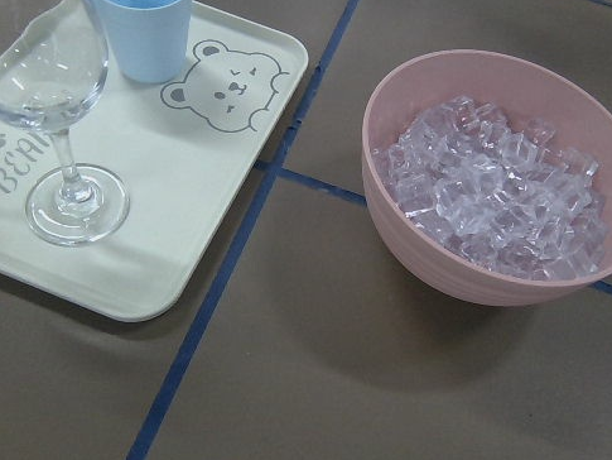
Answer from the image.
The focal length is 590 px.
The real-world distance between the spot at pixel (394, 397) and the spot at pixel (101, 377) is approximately 18.6 cm.
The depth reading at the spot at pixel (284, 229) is 44.4 cm.
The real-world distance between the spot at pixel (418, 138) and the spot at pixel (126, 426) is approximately 27.2 cm.
